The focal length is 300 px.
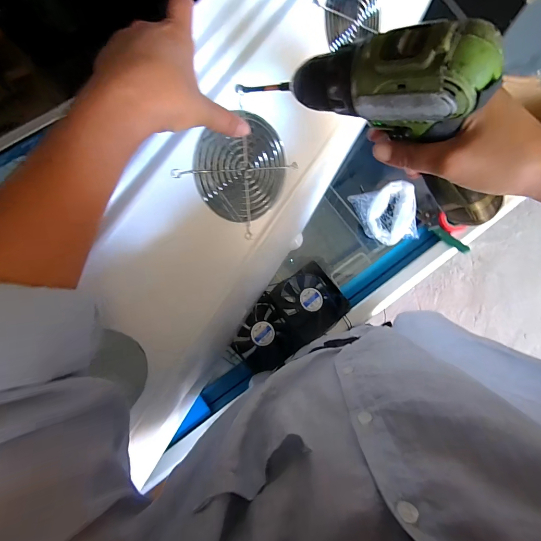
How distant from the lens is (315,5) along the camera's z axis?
31.8 centimetres

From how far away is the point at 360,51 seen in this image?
0.609 ft

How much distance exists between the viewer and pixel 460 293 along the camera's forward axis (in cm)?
139.2

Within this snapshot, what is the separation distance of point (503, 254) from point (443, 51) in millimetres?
1583

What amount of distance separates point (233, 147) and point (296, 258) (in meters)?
0.76

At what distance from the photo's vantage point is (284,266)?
3.366 feet

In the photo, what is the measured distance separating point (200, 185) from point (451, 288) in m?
1.44

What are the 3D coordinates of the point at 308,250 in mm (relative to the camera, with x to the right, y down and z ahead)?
(133, -68, 1044)

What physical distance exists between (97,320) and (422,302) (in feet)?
4.77

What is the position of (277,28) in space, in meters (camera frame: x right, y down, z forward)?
(0.008, -0.250, 0.305)

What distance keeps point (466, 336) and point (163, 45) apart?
420 millimetres

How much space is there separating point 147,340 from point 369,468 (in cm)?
22.4

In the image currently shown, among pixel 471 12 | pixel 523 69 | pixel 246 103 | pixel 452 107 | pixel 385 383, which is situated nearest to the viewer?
pixel 452 107

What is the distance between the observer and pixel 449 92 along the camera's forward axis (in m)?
0.16

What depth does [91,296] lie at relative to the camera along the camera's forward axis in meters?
0.24

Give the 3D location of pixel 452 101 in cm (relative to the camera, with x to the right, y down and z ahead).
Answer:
(10.4, -9.6, 16.6)

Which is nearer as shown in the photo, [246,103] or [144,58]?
[144,58]

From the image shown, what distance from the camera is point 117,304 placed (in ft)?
0.86

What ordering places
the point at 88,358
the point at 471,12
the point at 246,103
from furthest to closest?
the point at 471,12 → the point at 246,103 → the point at 88,358

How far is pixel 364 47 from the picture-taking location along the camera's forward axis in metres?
0.18

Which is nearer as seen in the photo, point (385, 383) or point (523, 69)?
point (385, 383)

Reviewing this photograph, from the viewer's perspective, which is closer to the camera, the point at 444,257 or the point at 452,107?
the point at 452,107

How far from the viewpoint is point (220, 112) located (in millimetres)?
276
